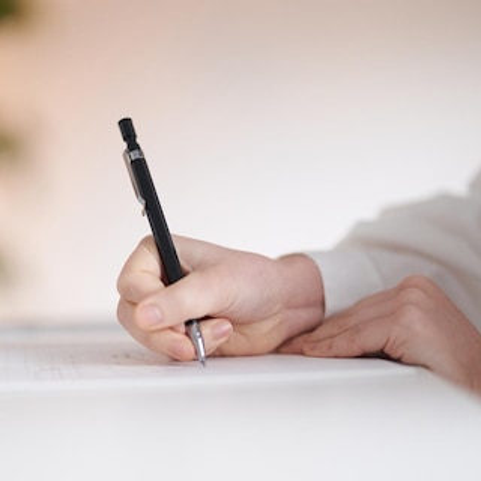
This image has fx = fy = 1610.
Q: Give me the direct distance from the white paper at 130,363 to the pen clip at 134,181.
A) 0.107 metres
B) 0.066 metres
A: A)
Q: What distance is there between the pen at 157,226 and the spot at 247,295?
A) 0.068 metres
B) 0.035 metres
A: A)
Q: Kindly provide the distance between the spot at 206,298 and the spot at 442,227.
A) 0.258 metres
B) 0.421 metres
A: A)
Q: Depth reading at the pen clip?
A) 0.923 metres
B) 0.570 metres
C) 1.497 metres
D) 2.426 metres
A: A)
